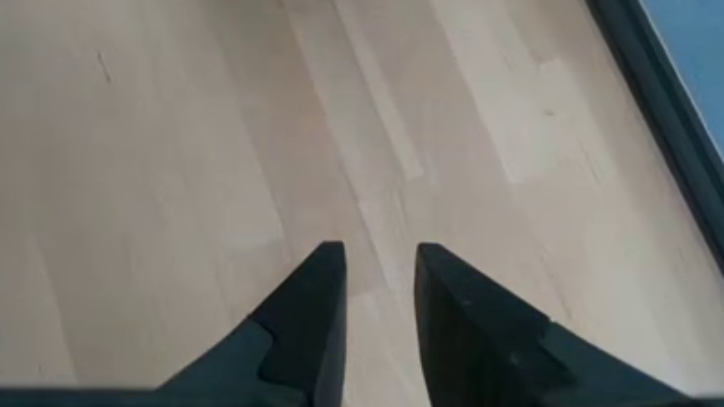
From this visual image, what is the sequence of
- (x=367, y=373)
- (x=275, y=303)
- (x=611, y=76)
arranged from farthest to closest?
1. (x=611, y=76)
2. (x=367, y=373)
3. (x=275, y=303)

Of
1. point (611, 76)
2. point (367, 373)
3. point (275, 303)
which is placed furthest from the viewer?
point (611, 76)

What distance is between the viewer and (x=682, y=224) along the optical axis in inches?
15.15

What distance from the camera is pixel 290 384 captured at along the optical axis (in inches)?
2.43

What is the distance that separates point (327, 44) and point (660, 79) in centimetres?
21.3

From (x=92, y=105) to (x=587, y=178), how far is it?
0.315 m

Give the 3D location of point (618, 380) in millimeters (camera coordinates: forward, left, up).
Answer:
(63, -26, -18)

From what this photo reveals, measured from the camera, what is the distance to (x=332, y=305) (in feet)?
0.269

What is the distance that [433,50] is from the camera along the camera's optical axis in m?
0.392

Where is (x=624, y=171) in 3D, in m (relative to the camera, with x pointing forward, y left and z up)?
(0.388, -0.164, 0.020)

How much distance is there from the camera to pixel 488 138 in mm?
384

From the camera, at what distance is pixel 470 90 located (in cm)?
38.9

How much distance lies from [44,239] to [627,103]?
1.231 ft

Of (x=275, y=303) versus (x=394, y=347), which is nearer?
(x=275, y=303)

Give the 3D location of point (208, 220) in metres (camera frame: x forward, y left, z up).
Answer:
(0.359, 0.094, -0.010)

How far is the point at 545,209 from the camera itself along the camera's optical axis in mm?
379

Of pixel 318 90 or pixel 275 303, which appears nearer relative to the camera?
pixel 275 303

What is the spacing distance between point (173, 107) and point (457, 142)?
18.1cm

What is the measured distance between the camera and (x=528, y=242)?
0.374 metres

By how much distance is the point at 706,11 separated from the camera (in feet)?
4.368

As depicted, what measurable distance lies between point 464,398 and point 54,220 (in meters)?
0.334

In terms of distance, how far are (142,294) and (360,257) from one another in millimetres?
131

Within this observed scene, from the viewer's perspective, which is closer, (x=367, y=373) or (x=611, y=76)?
(x=367, y=373)
